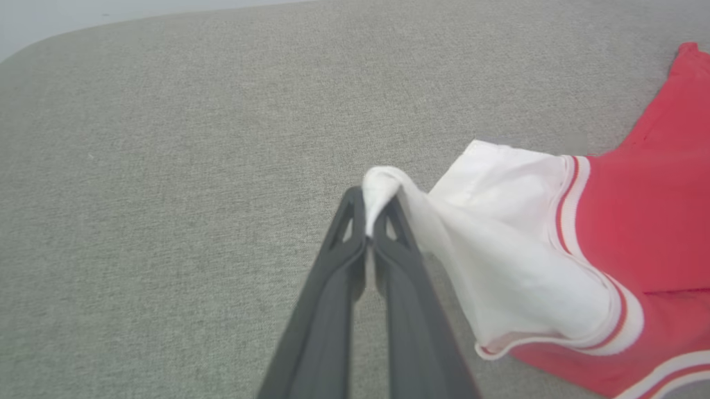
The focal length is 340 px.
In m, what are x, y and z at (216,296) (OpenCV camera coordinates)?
(-0.075, 0.053, 0.198)

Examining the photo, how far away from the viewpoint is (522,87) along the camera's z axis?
0.28 metres

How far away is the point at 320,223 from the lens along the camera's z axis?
0.22 meters

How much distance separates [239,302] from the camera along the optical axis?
196 millimetres

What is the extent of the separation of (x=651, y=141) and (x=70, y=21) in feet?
2.79

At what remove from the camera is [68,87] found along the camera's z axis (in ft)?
1.06

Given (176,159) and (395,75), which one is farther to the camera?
(395,75)

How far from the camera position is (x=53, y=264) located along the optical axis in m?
0.21

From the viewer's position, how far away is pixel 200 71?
31.9 cm

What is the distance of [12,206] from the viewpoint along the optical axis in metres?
0.24

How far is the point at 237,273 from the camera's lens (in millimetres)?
204

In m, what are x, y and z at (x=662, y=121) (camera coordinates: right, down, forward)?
(0.246, -0.062, 0.241)

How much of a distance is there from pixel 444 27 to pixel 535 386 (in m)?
0.33

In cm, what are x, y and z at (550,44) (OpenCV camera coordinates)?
(19.6, -15.7, 31.3)

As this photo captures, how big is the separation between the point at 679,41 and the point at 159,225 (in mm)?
512

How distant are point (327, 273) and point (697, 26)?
0.53m

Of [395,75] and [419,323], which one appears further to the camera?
[395,75]

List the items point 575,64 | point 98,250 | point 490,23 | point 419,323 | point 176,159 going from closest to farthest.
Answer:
point 419,323 < point 98,250 < point 176,159 < point 575,64 < point 490,23

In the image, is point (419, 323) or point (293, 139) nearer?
point (419, 323)

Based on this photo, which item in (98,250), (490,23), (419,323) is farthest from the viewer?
(490,23)

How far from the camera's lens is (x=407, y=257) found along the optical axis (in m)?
0.08

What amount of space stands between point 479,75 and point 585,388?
241 mm

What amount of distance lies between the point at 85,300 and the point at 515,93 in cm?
32.9
